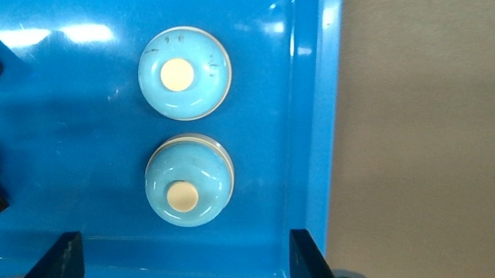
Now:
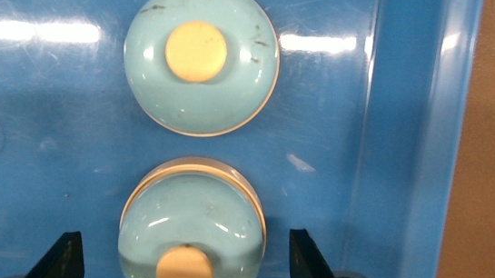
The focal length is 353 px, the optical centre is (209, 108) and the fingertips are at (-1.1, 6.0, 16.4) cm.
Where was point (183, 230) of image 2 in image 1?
[180, 173]
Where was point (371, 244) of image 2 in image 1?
[297, 186]
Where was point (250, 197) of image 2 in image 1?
[220, 153]
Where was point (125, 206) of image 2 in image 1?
[147, 166]
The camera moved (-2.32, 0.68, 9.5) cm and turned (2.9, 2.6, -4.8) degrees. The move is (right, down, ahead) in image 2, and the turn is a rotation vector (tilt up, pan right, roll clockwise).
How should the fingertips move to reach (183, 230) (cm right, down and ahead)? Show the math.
In image 1: (180, 173)
Lens distortion: small
Corrected for the turn = (180, 173) rotated by (-2.9, -2.6, 4.8) degrees = (157, 189)
Disparity in y = 189 − 230 = -41 px
Pixels from centre = 189 − 108 = 81 px
Depth = (focal length × move down − pixels from centre × move ahead) / disparity = (353 × 0.68 − 81 × 9.5) / (-41) = (240.04 − 769.5) / (-41) = -529.46 / (-41) = 12.9 cm
Right of the camera = (x − centre x) × depth / focal length = (183 − 209) × 12.9 / 353 = -1.0 cm
Down from the camera = (y − centre y) × depth / focal length = (230 − 108) × 12.9 / 353 = 4.5 cm
Offset = (right, down, depth) − fingertips = (-1.0, 4.5, 12.9) − (-1.1, 6.0, 16.4) = (0.1, -1.5, -3.5) cm
If I closed now, would that point be between the fingertips? no
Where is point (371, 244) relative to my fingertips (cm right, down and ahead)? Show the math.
In image 1: (297, 186)
Lens distortion: small
Corrected for the turn = (297, 186) rotated by (-2.9, -2.6, 4.8) degrees = (274, 211)
Disparity in x = 274 − 371 = -97 px
Pixels from centre = 274 − 209 = 65 px
Depth = (focal length × move right − pixels from centre × move ahead) / disparity = (353 × (-2.32) − 65 × 9.5) / (-97) = (-818.96 − 617.5) / (-97) = -1436.46 / (-97) = 14.8 cm
Right of the camera = (x − centre x) × depth / focal length = (371 − 209) × 14.8 / 353 = 6.8 cm
Down from the camera = (y − centre y) × depth / focal length = (244 − 108) × 14.8 / 353 = 5.7 cm
Offset = (right, down, depth) − fingertips = (6.8, 5.7, 14.8) − (-1.1, 6.0, 16.4) = (7.9, -0.3, -1.6) cm
If I closed now, would that point be between the fingertips? no
